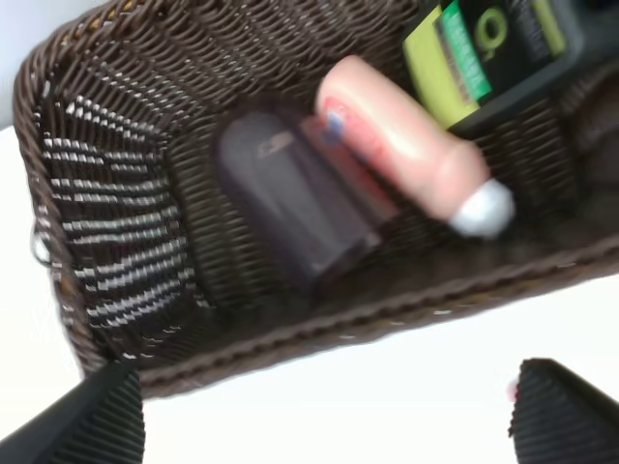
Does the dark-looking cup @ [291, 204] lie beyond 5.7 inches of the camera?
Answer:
yes
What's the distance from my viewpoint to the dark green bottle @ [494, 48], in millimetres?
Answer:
248 millimetres
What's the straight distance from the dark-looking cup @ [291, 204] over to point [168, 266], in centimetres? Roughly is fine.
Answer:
11 centimetres
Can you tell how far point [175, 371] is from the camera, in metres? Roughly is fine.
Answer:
0.28 metres
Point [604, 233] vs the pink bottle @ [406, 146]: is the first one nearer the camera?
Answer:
yes
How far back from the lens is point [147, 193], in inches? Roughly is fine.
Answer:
15 inches
